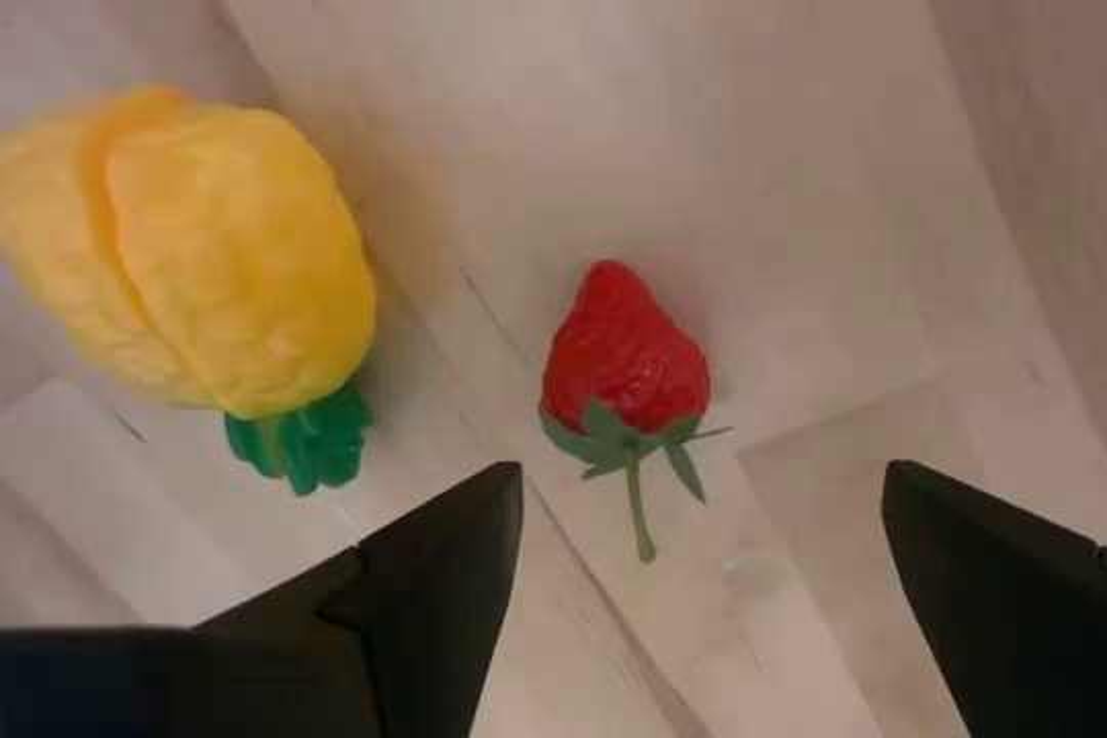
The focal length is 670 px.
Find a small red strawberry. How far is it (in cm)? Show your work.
Location: (626, 378)
Opposite edges: (568, 452), (701, 352)
Apparent span = sqrt((701 - 568)^2 + (452 - 352)^2) = 166 px
True span ≈ 3.0 cm
Depth = focal length * true span / apparent span = 670 * 3.0 / 166 = 12.1 cm
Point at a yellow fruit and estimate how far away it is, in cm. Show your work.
Location: (179, 234)
Opposite edges: (130, 92), (240, 416)
Apparent span = sqrt((240 - 130)^2 + (416 - 92)^2) = 342 px
True span ≈ 5.4 cm
Depth = focal length * true span / apparent span = 670 * 5.4 / 342 = 10.6 cm
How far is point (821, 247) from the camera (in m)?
0.13
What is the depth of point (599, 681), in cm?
18.4
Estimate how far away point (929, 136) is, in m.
0.12
